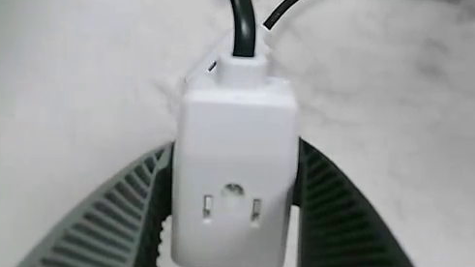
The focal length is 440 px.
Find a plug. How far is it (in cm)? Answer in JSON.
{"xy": [238, 140], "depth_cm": 10.6}
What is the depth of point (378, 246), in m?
0.09
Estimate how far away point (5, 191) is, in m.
0.33
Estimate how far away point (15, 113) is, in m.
0.33
